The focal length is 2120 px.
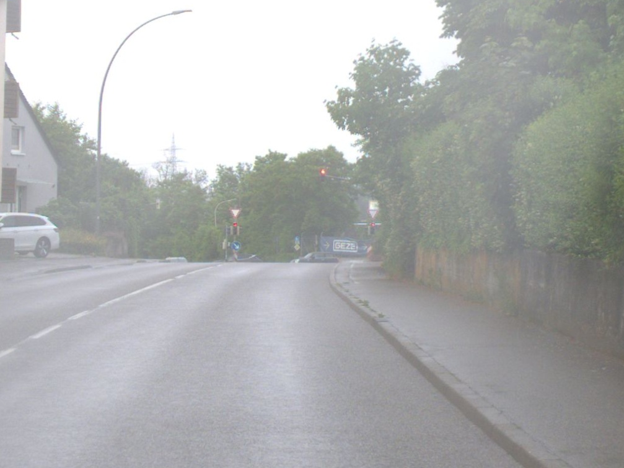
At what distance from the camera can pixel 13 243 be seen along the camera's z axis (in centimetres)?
6327

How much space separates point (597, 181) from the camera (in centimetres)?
2047

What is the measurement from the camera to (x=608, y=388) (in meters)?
16.2

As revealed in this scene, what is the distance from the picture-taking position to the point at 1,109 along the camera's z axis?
6512cm

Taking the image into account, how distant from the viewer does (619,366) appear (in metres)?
18.1

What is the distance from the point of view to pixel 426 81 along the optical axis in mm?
46379

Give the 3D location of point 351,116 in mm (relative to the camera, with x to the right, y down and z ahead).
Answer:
(827, -2470, 45045)

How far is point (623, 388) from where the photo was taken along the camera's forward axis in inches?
625

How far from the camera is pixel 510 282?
2952 centimetres

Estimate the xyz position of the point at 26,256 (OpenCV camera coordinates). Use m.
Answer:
(-8.54, 0.69, 63.24)

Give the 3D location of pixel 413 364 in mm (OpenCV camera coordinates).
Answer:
(953, 1223, 20005)

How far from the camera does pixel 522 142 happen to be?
26.1 metres
